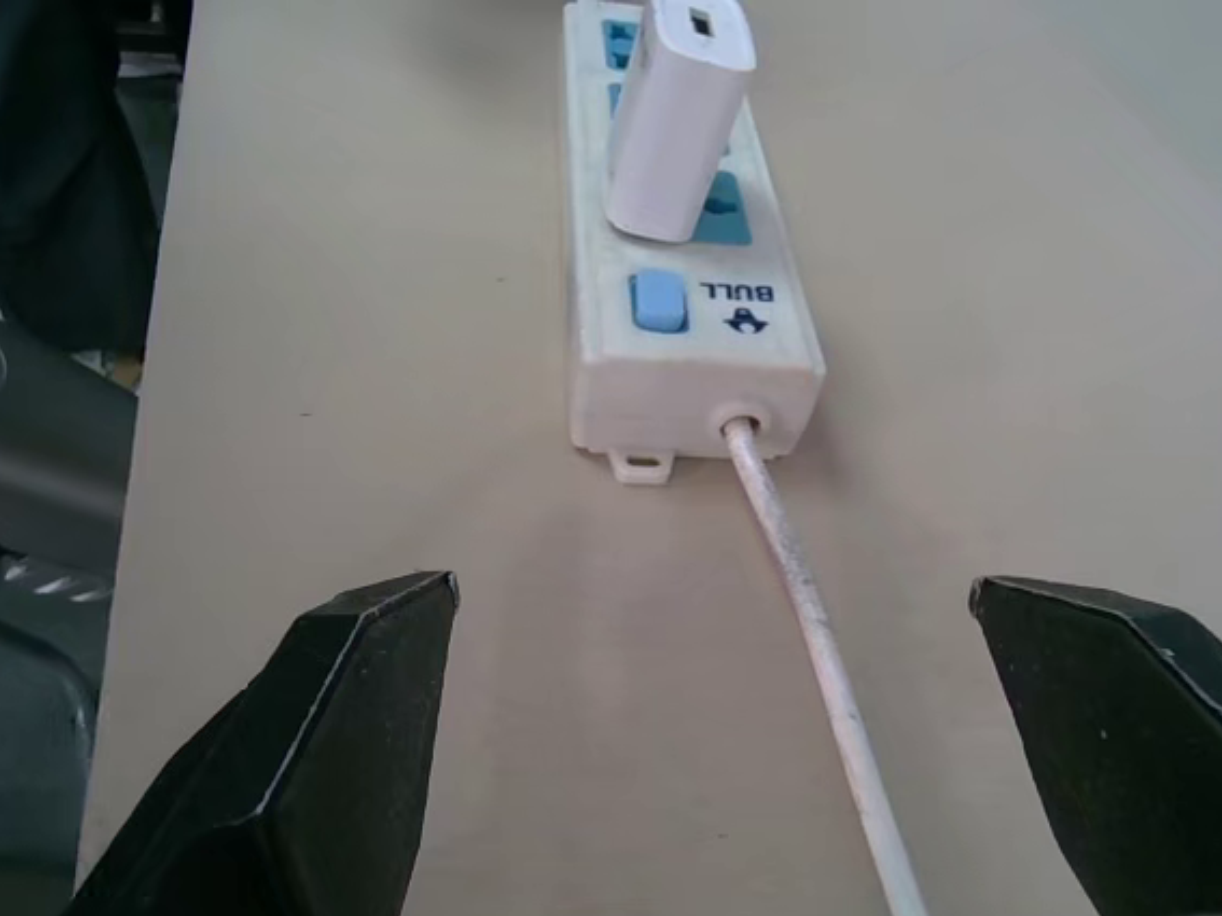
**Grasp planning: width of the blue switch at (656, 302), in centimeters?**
The blue switch at (656, 302) is roughly 1.2 cm across.

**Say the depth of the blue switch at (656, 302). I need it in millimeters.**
The camera sees the blue switch at (656, 302) at a depth of 190 mm.

